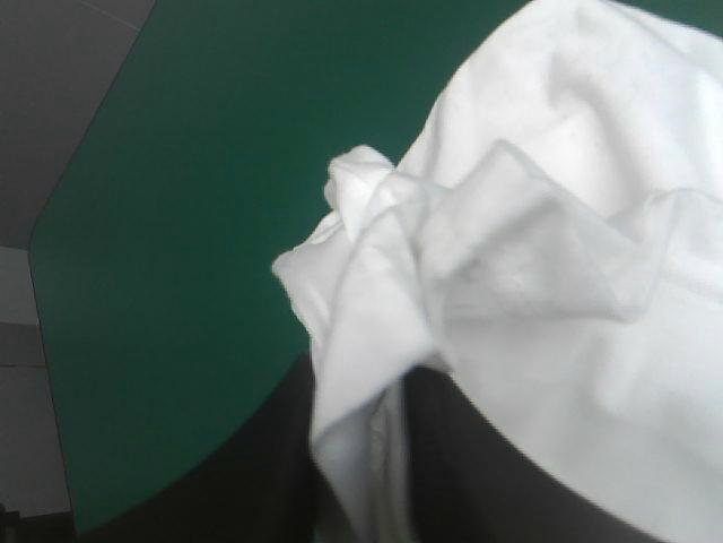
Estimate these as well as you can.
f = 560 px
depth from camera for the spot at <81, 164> 53.0 cm
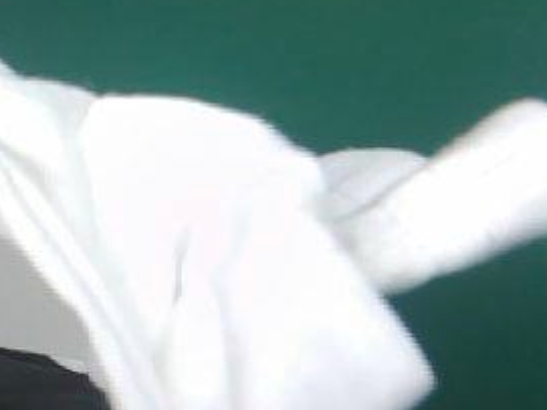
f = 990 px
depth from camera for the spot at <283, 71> 34.0 cm
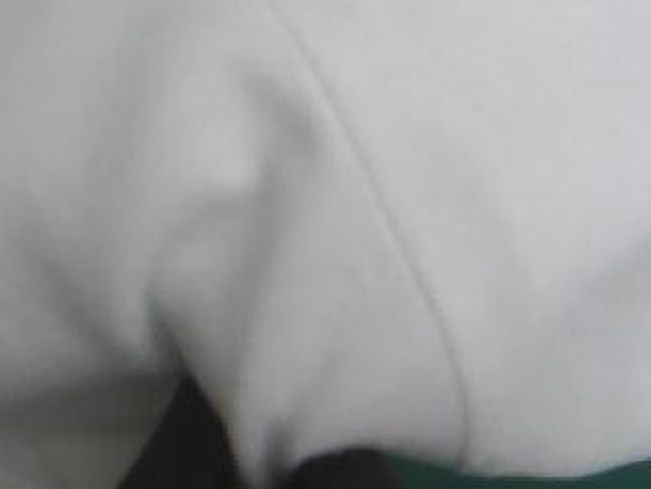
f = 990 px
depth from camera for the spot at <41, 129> 10.9 cm
